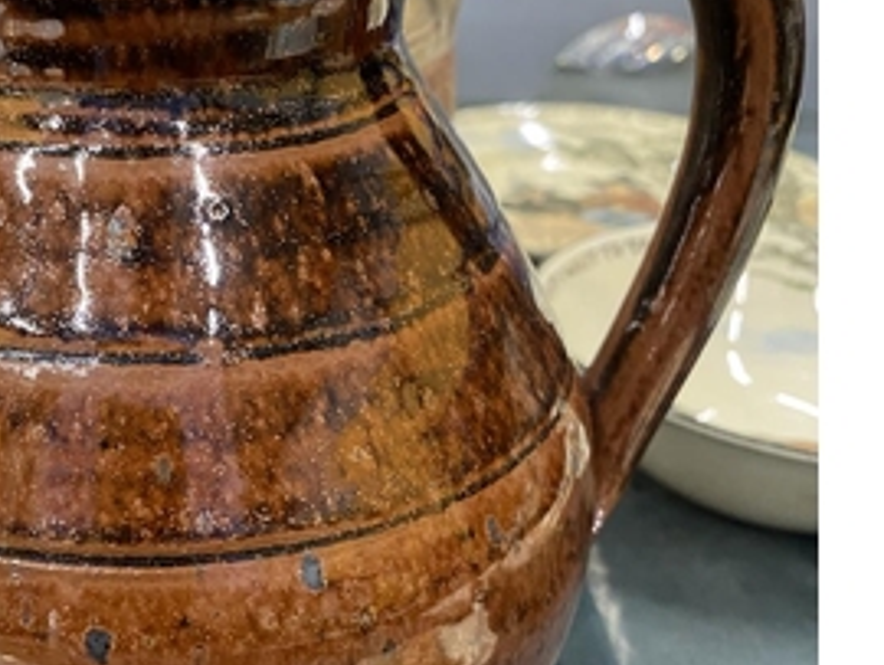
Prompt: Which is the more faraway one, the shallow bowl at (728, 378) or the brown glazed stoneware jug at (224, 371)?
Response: Comparing the brown glazed stoneware jug at (224, 371) and the shallow bowl at (728, 378), the more distant object is the shallow bowl.

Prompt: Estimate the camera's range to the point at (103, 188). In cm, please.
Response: The point at (103, 188) appears at a camera distance of 29.3 centimetres.

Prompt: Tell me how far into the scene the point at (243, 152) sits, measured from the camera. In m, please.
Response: From where the picture was taken, the point at (243, 152) is about 0.294 metres away.

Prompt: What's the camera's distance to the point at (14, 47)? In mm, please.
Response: In this image, the depth of the point at (14, 47) is roughly 293 millimetres.

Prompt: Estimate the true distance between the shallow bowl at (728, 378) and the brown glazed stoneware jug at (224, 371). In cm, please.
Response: The shallow bowl at (728, 378) and the brown glazed stoneware jug at (224, 371) are 24.5 centimetres apart.

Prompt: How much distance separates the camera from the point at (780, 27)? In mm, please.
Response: From the lens, the point at (780, 27) is about 312 millimetres away.

